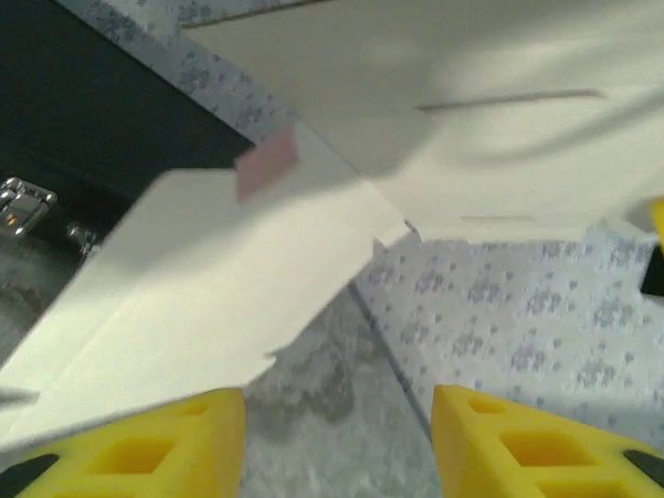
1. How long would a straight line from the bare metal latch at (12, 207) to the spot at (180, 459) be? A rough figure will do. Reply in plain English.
It comes to 24 centimeters.
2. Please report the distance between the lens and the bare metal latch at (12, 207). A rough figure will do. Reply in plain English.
The camera is 23 centimeters from the bare metal latch at (12, 207).
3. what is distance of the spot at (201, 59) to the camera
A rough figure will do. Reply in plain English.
Close to 55 centimeters.
